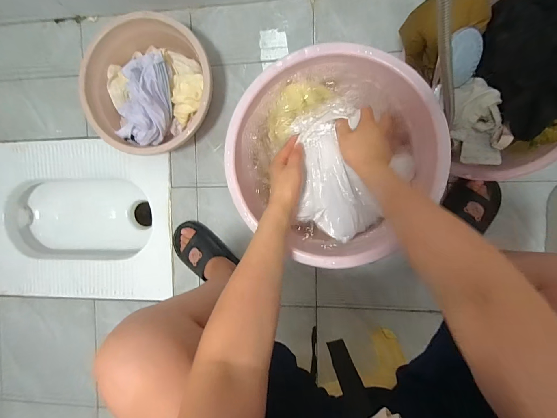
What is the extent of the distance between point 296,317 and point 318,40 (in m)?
0.676

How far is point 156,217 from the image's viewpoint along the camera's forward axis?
800 mm

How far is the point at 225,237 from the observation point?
78.0 cm

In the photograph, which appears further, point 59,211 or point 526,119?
point 59,211

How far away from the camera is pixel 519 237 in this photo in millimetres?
679

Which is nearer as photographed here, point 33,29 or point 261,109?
point 261,109

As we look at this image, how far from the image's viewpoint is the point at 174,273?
80.2 cm

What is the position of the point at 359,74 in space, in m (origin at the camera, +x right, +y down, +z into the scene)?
(0.128, -0.212, 0.475)

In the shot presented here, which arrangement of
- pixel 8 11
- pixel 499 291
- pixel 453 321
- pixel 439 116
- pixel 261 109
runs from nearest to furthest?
pixel 499 291, pixel 453 321, pixel 439 116, pixel 261 109, pixel 8 11

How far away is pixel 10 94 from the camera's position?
0.857 m

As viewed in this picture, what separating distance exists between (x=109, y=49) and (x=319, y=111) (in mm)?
570

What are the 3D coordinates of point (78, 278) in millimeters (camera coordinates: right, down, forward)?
(-574, 200, 864)

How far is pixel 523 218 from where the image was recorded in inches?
26.63

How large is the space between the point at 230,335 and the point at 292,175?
0.719 feet

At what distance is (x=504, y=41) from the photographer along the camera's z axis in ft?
1.749

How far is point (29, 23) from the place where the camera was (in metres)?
0.792

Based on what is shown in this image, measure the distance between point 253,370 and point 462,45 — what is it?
0.596m

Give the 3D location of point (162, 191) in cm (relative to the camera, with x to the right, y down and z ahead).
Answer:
(-30.6, -4.6, 79.3)

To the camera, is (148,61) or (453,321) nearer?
(453,321)

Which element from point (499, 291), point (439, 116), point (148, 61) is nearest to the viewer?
point (499, 291)

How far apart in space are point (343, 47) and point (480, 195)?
1.473ft

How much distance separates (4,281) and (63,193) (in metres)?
0.306

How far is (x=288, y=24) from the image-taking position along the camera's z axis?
0.718 metres
